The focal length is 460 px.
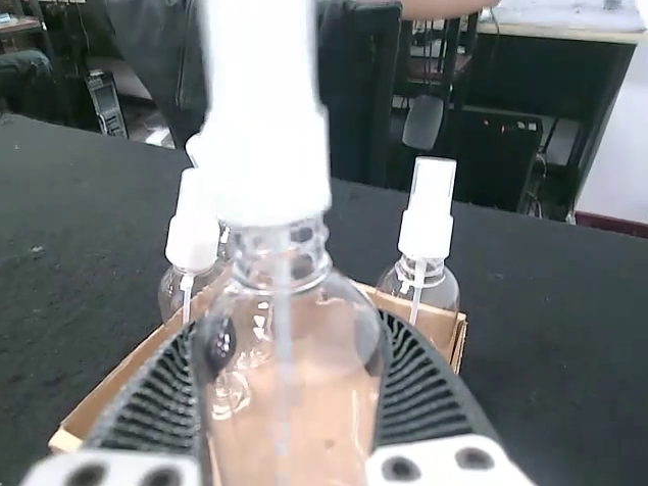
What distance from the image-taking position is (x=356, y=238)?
38.0 centimetres

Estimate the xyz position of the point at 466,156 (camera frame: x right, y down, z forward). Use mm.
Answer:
(460, -278, 1475)

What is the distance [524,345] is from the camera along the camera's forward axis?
11.52 inches

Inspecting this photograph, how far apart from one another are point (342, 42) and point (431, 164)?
1.398ft

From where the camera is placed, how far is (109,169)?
1.541 ft

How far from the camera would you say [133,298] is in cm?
32.4

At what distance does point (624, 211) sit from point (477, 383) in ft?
5.208

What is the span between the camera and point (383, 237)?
380 mm

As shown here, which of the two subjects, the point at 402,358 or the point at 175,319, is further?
the point at 175,319

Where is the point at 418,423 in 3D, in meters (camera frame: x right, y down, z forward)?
(0.018, 0.034, 0.086)

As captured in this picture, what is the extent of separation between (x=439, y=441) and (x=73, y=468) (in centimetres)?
6.0

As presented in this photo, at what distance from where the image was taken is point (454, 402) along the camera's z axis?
89mm

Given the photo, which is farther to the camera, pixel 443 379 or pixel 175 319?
pixel 175 319

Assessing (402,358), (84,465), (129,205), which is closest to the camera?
(84,465)

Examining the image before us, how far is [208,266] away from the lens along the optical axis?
198 millimetres

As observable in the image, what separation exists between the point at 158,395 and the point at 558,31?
1.596 m

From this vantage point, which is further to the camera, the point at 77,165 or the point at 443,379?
the point at 77,165

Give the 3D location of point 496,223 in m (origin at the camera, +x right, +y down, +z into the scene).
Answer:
(0.148, -0.017, 0.394)

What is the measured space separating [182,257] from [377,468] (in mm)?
139

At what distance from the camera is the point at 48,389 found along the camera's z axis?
0.268m

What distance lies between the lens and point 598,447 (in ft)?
0.787

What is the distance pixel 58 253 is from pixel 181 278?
0.217m

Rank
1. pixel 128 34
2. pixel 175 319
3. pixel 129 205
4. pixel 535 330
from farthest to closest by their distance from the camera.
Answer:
pixel 128 34 > pixel 129 205 > pixel 535 330 > pixel 175 319
